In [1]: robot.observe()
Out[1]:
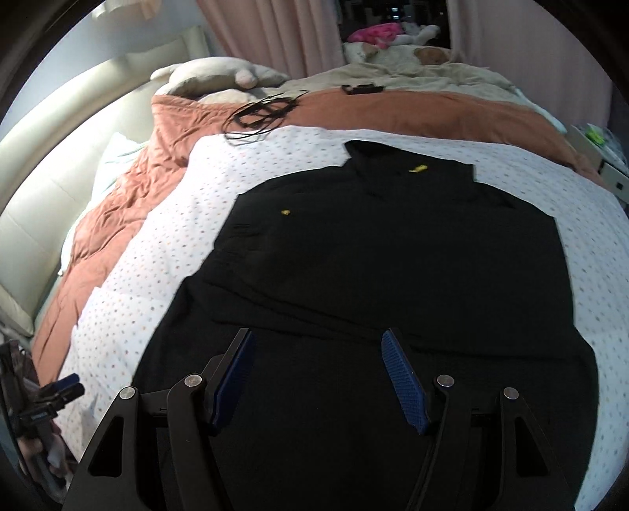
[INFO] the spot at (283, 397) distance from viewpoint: 213 mm
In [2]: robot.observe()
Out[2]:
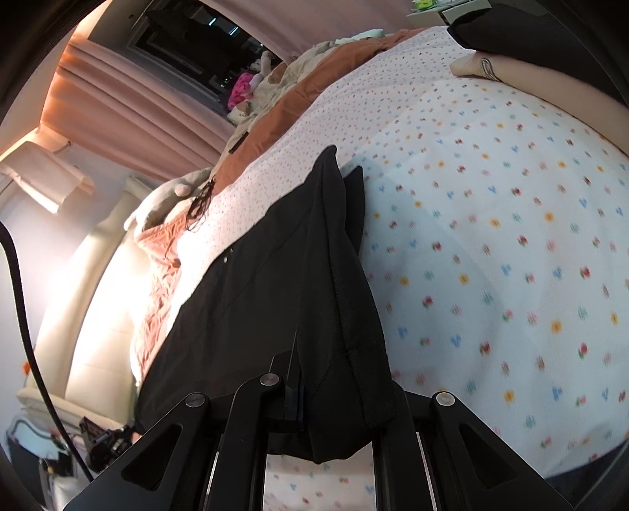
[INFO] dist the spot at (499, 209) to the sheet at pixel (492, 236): 25 mm
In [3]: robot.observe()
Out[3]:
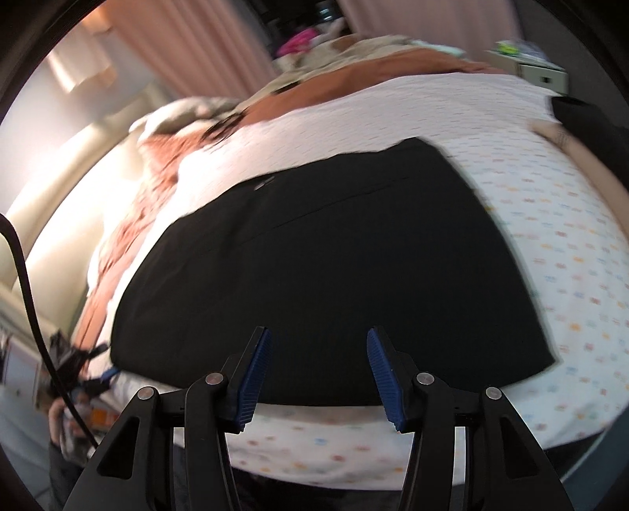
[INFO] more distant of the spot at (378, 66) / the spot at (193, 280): the spot at (378, 66)
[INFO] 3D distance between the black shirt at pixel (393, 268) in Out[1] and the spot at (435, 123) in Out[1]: 415 mm
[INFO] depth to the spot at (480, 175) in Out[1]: 365 mm
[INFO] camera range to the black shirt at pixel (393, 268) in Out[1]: 277 mm
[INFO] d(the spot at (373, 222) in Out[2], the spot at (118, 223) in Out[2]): 1826 mm
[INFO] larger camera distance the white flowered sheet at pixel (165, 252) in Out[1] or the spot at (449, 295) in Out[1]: the white flowered sheet at pixel (165, 252) in Out[1]
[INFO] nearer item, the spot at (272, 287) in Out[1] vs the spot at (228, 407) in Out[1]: the spot at (228, 407) in Out[1]
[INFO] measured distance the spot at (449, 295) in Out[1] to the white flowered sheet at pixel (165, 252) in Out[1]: 488 mm
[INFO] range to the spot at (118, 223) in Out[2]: 1276 mm
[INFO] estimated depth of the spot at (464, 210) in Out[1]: 306 mm
